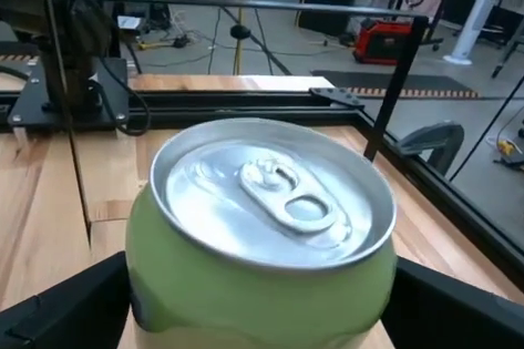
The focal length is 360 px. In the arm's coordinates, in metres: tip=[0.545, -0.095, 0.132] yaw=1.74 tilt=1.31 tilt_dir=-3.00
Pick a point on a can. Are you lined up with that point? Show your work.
Can: pixel (262, 256)
Where the gripper would land if it went straight down: (255, 262)
Offset right in the picture ≈ -0.006 m
Offset up in the picture ≈ -0.030 m
Picture right, in the arm's axes = (cos(yaw), sin(yaw)) = (cos(1.74), sin(1.74)) = (-0.168, 0.986)
Picture up, in the arm's axes = (-sin(yaw), cos(yaw)) = (-0.986, -0.168)
Move = offset right * picture right + offset up * picture up = -0.006 * (-0.168, 0.986) + (-0.030) * (-0.986, -0.168) = (0.031, -0.001) m
New position = tip + move = (0.545, -0.095) + (0.031, -0.001) = (0.576, -0.096) m
Length of the move = sqrt(0.031^2 + (-0.001)^2) = 0.031 m
Lined up (within 0.02 m)? 0.031 >= 0.02, so no
